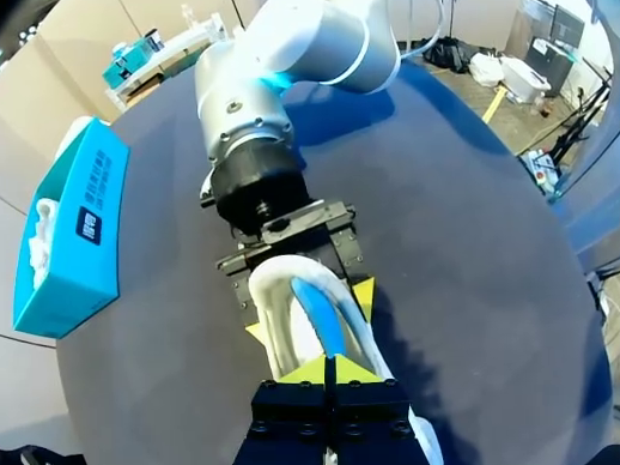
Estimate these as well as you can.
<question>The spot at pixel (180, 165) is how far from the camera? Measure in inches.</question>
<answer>Looks like 15.3 in.</answer>
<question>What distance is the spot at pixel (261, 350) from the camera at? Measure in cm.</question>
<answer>Around 24.2 cm.</answer>
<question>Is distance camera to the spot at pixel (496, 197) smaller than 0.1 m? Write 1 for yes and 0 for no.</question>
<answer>0</answer>
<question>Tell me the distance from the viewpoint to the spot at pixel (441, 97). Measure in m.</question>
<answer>Roughly 0.345 m.</answer>
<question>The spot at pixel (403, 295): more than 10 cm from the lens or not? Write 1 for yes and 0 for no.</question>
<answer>1</answer>
